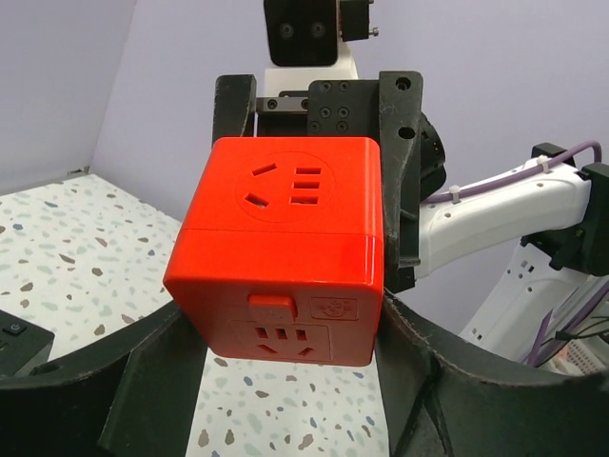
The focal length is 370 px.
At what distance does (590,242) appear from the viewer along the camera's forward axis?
35.1cm

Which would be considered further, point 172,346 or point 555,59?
point 555,59

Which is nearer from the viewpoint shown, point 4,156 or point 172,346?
point 172,346

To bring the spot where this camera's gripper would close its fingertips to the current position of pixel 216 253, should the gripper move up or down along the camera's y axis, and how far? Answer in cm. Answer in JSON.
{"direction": "up", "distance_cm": 1.8}

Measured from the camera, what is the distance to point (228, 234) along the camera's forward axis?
102 mm

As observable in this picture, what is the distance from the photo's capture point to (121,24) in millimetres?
692

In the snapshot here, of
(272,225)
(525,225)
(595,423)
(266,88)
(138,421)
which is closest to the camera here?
(595,423)

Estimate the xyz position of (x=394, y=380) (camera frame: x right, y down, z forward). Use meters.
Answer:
(0.024, 0.042, 0.105)

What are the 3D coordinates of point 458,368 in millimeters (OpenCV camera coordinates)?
(28, 26, 69)

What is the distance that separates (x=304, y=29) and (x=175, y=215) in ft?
2.248

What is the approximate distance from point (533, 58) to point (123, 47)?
752 millimetres

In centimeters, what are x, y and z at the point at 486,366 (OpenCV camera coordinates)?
(3.4, 2.6, 7.2)

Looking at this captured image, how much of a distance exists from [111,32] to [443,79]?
608 mm

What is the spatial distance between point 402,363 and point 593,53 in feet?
2.357

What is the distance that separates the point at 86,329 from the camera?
0.453 meters

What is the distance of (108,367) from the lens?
7.2 centimetres

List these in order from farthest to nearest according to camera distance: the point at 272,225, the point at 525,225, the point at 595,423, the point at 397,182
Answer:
the point at 525,225 > the point at 397,182 > the point at 272,225 > the point at 595,423

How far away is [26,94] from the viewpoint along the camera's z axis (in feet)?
1.897

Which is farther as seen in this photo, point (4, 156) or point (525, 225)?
point (4, 156)

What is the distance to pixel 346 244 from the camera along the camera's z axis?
9.7 centimetres

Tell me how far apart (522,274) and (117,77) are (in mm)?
810

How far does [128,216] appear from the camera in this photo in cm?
71.0

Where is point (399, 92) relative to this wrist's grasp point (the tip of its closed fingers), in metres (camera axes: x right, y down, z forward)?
(0.053, -0.095, 0.040)

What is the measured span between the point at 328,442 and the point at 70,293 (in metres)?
0.395

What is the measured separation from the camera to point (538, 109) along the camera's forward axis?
0.621 metres

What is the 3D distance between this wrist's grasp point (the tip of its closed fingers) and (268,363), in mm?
448

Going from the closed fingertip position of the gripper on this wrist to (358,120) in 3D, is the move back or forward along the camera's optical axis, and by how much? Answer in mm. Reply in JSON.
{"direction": "forward", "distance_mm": 52}
